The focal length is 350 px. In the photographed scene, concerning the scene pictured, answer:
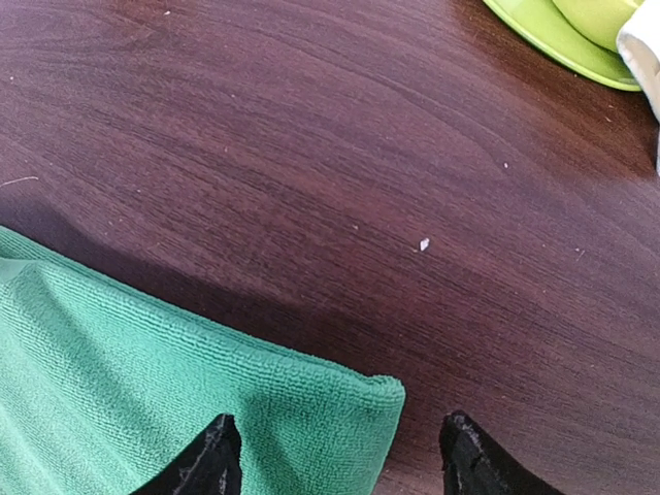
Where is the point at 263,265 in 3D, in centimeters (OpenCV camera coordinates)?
(-2.7, 0.8, 13.0)

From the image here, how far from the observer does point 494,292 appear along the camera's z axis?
12.6 centimetres

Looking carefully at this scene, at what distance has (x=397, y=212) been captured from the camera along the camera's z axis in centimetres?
13.4

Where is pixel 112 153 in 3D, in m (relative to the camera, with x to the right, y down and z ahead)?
(-0.108, -0.045, 0.143)

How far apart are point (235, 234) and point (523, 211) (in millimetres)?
119

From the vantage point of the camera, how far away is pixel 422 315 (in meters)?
0.125

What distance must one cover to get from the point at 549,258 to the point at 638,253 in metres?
0.060

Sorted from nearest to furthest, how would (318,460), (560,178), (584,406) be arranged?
(318,460)
(584,406)
(560,178)

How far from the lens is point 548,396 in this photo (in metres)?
0.116

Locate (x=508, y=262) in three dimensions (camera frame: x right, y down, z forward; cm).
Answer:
(7.0, 0.7, 12.8)

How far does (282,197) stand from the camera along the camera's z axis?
0.136 meters

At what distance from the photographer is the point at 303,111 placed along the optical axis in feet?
0.474

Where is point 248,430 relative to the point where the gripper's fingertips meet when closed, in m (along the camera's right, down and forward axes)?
(-0.029, 0.004, 0.006)

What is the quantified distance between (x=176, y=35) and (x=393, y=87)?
0.125 metres

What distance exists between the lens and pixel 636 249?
5.04 inches

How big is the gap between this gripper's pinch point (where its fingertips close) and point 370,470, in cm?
1.8

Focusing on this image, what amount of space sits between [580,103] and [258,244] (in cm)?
17.9

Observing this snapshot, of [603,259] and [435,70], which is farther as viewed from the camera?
[435,70]

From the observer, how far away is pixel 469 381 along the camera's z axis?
4.68 inches

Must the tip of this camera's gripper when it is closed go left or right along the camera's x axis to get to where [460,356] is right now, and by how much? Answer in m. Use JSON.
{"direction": "right", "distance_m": 0.045}

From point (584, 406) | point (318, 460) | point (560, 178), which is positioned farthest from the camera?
point (560, 178)

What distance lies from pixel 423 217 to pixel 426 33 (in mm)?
102

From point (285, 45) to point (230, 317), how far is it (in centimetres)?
13.0

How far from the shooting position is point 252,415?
0.320 ft

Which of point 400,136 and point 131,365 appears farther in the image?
point 400,136

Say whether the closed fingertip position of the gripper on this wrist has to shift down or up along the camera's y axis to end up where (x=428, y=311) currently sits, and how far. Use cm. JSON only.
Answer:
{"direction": "up", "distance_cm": 3.0}

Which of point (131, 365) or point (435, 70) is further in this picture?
point (435, 70)
